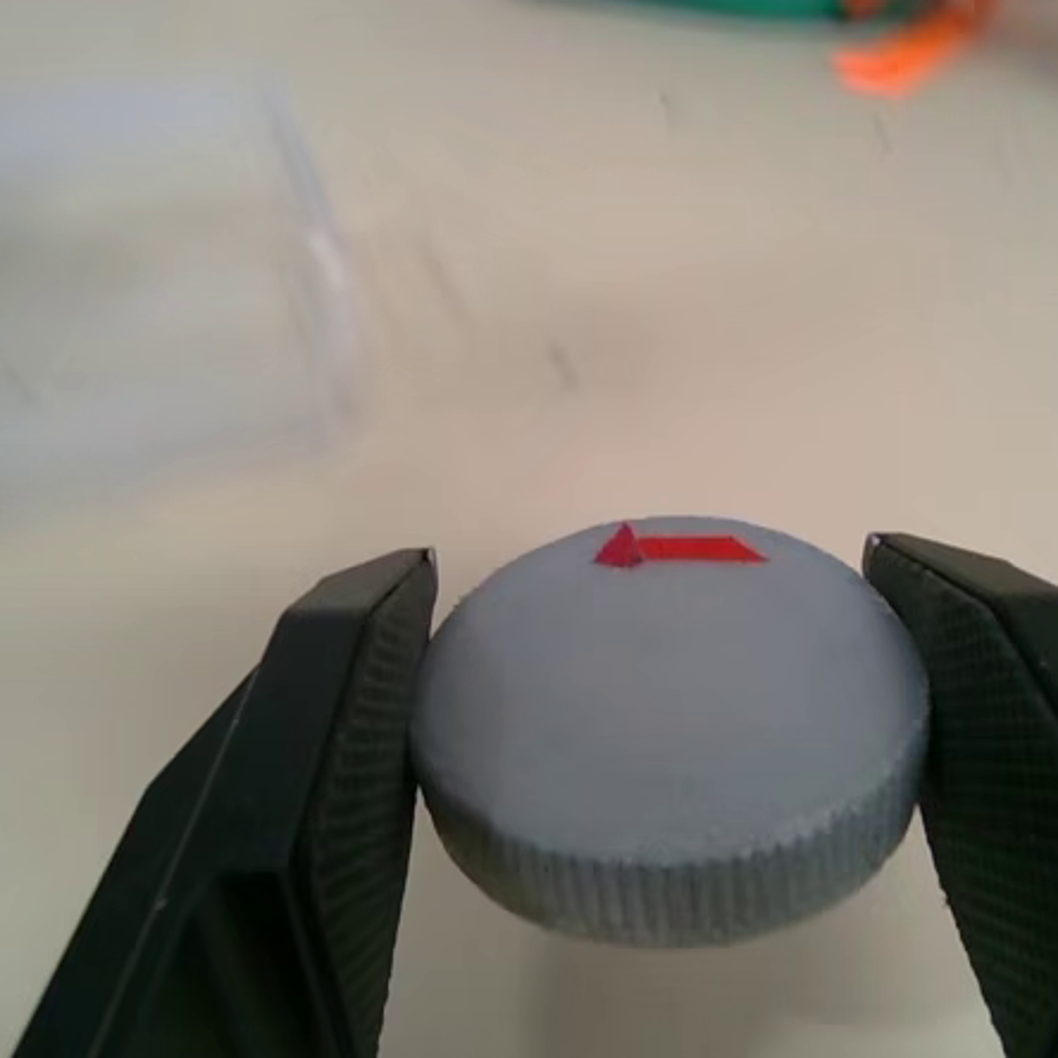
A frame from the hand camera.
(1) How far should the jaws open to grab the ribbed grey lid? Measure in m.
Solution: roughly 0.044 meters
